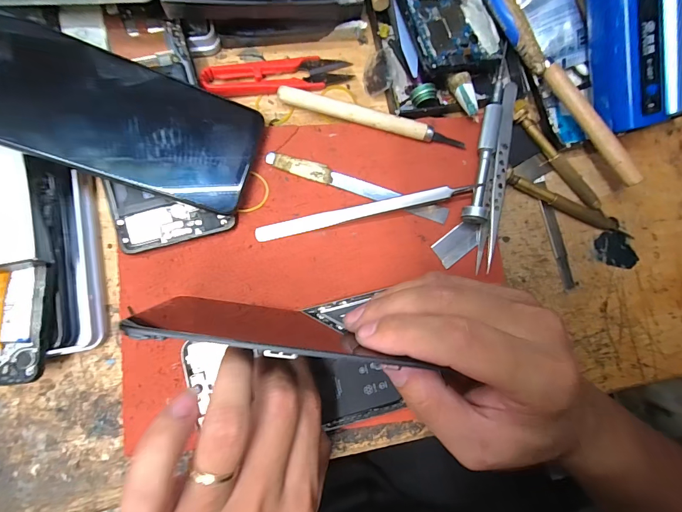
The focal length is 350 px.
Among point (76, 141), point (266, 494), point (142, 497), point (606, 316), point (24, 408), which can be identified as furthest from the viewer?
point (606, 316)

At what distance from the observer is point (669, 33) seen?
0.23 metres

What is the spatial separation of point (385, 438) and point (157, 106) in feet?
0.83

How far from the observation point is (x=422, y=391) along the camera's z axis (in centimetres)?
17.0

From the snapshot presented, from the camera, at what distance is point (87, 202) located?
0.23m

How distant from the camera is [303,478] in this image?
0.17 m

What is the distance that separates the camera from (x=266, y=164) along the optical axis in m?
0.24

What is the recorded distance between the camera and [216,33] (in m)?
0.24

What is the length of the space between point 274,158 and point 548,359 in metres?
0.19

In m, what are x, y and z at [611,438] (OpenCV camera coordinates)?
(0.151, 0.102, 0.198)

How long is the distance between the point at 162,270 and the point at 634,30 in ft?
1.09

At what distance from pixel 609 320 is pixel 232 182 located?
27.9 cm

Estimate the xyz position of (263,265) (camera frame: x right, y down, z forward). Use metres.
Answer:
(-0.051, 0.006, 0.234)

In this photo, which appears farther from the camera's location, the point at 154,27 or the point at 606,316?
the point at 606,316

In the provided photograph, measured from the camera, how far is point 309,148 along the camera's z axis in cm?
24.3

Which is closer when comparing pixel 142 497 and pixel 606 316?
pixel 142 497

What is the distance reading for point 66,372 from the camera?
0.22 metres

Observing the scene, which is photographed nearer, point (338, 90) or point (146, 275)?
point (146, 275)

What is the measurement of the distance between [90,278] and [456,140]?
256mm

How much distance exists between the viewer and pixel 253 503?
150mm

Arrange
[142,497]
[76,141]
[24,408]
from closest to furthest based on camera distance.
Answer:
[142,497], [76,141], [24,408]

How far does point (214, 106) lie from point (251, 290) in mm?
118

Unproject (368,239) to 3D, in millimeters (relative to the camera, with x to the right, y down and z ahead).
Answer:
(19, -11, 241)
